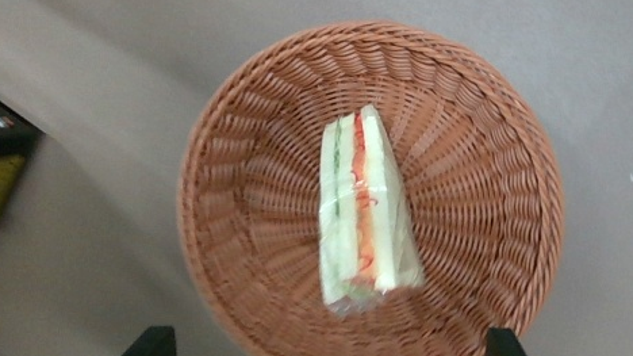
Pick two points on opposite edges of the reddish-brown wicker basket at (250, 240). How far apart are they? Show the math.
True size ≈ 28.8 cm
Opposite edges: (230, 333), (510, 86)
Size in pixels = √((510 − 230)² + (333 − 86)²) = 373 px
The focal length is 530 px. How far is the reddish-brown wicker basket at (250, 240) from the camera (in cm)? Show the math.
Distance = focal length × true size / size in pixels = 530 × 28.8 / 373 = 40.9 cm
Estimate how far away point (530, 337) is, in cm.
44.5
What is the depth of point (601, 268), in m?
0.428
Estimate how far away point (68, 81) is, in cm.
46.8
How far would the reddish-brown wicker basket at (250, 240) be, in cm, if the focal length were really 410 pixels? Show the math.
Distance = focal length × true size / size in pixels = 410 × 28.8 / 373 = 31.7 cm
